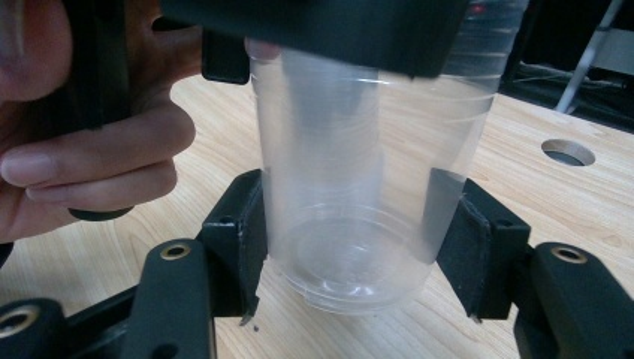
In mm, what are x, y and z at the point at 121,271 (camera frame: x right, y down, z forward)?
(-157, 74, 260)

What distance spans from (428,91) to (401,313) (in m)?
0.194

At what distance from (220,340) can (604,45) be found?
174.4cm

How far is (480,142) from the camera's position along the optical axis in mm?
372

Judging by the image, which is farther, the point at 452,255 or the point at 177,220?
the point at 177,220

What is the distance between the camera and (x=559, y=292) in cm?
5.7

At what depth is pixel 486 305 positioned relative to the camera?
7.9 cm

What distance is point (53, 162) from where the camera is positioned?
99 mm

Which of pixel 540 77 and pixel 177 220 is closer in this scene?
pixel 177 220

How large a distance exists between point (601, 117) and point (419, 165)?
1.930 metres

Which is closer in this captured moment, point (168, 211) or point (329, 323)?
point (329, 323)

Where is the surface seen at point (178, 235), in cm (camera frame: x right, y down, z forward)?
(-12.2, 5.0, 28.6)

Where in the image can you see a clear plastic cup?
[367,172]

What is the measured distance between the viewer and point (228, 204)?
80mm

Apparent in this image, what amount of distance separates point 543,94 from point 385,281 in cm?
197.3

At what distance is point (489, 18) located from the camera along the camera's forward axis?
6.7cm

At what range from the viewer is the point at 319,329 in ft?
0.724

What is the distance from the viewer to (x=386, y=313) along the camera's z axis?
22.7 cm
